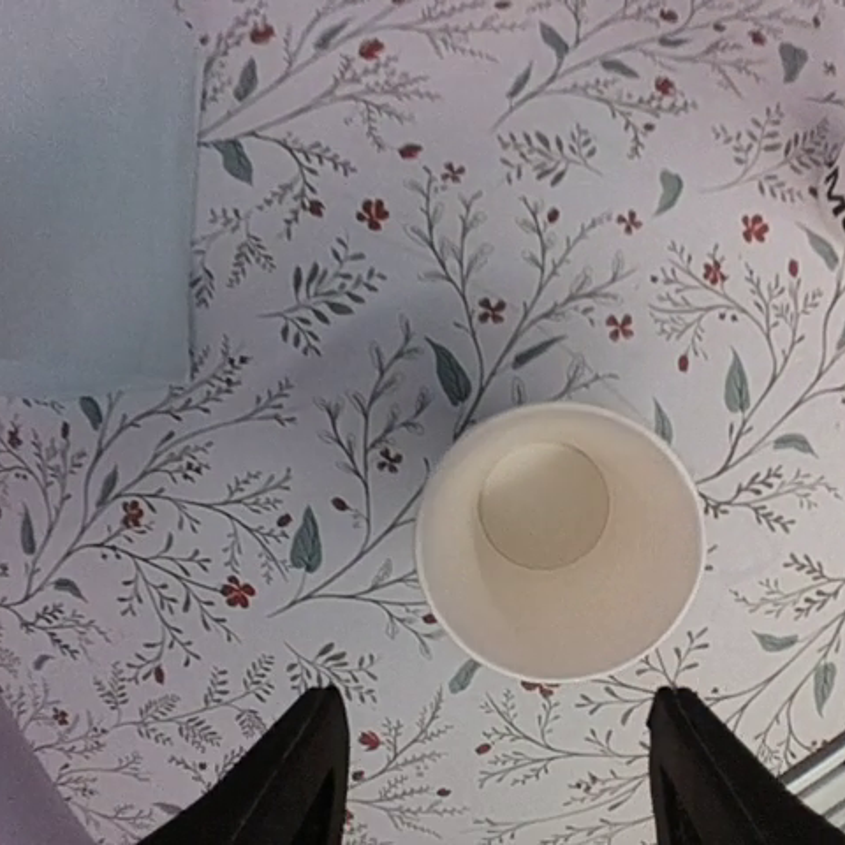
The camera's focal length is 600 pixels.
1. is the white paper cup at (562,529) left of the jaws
no
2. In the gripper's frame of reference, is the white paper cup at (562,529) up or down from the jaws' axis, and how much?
down by 83 millimetres
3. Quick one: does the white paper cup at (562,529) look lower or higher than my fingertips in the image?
higher
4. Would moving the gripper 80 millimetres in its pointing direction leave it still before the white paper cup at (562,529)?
yes
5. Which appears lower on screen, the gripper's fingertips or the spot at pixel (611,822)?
the spot at pixel (611,822)
